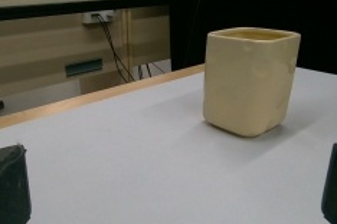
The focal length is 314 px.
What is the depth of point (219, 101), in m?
0.359
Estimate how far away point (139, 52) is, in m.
1.749
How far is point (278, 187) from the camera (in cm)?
27.4
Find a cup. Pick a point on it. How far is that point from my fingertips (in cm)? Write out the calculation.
Where the fingertips would meet: pixel (168, 158), depth ≈ 11.4 cm
Cup: pixel (249, 79), depth ≈ 32.3 cm
Forward = object depth - fingertip depth = 32.3 - 11.4 = 20.9 cm
Right of the fingertips ≈ 10.2 cm
Down from the fingertips ≈ -6.8 cm
Distance = sqrt(forward^2 + right^2 + down^2) = sqrt(20.9^2 + 10.2^2 + (-6.8)^2) = 24.2 cm
